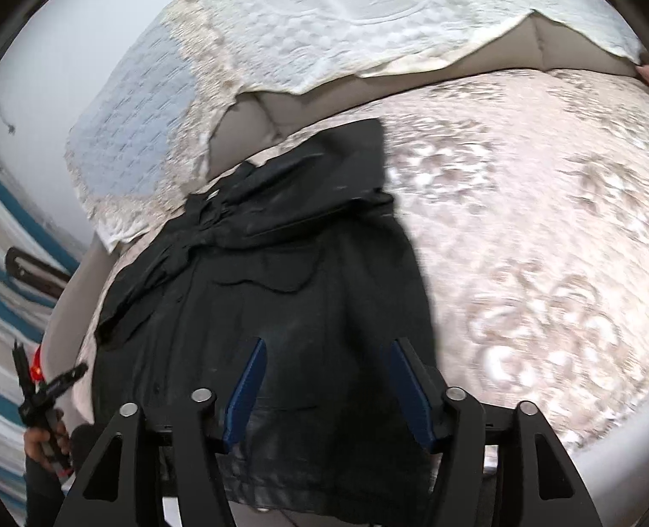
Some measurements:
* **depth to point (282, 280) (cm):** 24
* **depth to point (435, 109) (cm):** 34
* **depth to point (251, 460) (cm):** 14
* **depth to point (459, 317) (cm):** 16
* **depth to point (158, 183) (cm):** 56
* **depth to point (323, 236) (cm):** 25
